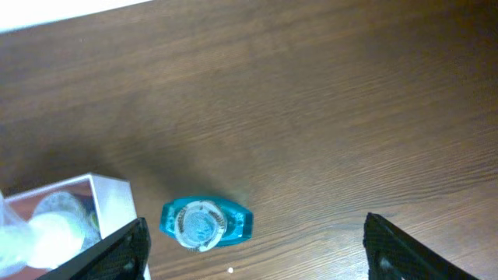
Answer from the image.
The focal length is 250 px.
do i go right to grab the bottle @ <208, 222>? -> no
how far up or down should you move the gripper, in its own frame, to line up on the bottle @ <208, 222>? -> The gripper should go 42 mm down.
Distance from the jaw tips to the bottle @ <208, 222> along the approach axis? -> Around 50 mm to go.
